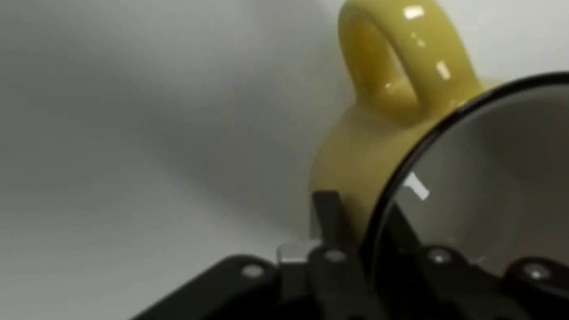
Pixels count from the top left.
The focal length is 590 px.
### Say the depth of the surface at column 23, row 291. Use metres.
approximately 0.237 metres

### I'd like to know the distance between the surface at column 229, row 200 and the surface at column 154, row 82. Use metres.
approximately 0.056 metres

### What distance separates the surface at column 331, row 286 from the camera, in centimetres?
approximately 11.6 centimetres

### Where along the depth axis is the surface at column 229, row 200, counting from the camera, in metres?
approximately 0.238 metres

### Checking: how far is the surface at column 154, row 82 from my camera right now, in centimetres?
approximately 22.1 centimetres

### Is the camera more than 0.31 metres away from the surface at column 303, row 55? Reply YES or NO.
NO

